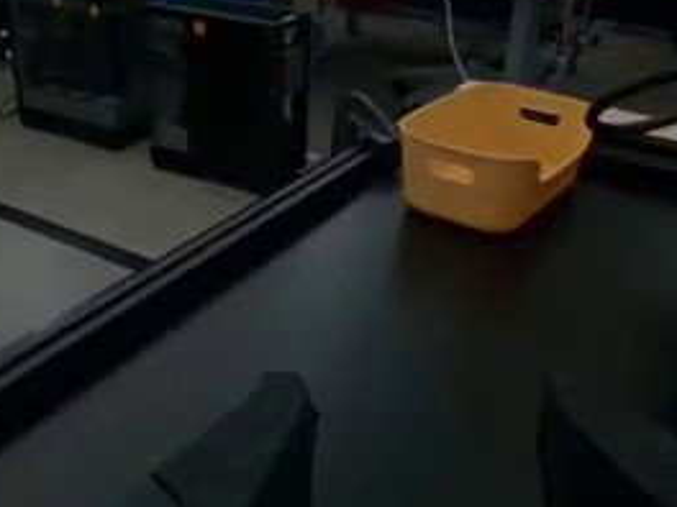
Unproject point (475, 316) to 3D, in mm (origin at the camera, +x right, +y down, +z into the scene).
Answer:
(77, 36, 470)

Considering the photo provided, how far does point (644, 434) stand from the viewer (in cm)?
8.3

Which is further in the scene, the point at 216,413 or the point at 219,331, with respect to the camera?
the point at 219,331

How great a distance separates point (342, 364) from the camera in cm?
42.3

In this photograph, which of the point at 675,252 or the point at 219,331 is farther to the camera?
the point at 675,252

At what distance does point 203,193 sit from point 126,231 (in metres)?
0.33

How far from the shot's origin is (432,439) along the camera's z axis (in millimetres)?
377

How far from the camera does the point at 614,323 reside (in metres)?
0.47

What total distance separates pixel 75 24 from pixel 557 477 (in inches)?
116.09

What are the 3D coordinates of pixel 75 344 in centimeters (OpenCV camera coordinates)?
(-12.8, 4.4, 40.2)

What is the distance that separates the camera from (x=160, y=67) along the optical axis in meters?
2.71

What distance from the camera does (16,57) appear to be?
3.00 m

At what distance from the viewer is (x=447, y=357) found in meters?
0.43

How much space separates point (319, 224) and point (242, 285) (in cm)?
9.5

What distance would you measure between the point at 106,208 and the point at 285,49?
2.333ft

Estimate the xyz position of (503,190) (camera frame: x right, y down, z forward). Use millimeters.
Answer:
(106, -40, 537)

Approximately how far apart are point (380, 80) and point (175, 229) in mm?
1260

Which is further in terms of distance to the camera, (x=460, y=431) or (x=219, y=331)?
(x=219, y=331)

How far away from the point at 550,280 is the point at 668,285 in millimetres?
72

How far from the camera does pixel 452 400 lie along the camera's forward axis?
0.40 meters

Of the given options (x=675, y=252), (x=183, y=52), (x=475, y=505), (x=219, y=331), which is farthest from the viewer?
(x=183, y=52)

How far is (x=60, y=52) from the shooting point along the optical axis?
2.88m

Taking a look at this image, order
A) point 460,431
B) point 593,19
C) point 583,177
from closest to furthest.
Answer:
point 460,431
point 583,177
point 593,19
